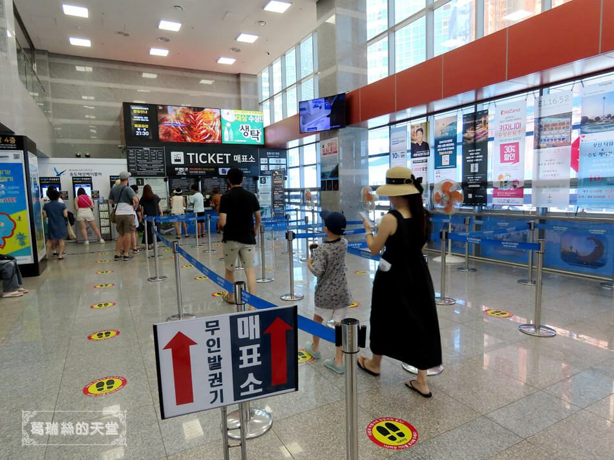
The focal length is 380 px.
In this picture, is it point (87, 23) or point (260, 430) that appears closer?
point (260, 430)

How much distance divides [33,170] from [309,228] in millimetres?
5261

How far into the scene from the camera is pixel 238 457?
205 cm

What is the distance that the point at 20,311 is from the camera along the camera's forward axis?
15.6ft

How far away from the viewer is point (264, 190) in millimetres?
14227

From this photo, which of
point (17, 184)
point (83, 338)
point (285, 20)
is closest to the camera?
point (83, 338)

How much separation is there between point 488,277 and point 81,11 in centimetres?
1248

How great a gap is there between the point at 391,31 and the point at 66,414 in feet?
33.6

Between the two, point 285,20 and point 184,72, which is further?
point 184,72

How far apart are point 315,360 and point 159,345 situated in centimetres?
207

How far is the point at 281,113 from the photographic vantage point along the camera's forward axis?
52.7ft

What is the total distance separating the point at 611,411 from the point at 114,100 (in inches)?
677

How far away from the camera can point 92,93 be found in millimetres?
14773

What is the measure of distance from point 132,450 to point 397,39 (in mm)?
10175

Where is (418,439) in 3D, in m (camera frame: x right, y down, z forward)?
(0.65, 1.21, 2.19)

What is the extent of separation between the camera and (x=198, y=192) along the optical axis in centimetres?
1156

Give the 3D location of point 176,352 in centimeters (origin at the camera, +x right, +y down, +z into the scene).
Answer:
(-49, 46, 141)

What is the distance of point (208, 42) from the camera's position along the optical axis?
13.4m

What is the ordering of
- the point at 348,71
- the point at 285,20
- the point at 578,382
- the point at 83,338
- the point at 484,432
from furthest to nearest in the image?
1. the point at 285,20
2. the point at 348,71
3. the point at 83,338
4. the point at 578,382
5. the point at 484,432

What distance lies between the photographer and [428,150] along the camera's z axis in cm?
841

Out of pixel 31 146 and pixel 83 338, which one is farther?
pixel 31 146

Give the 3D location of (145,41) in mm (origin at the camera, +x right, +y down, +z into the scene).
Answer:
(-5638, -6572, 13148)

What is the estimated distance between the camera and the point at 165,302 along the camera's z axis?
4.96 metres
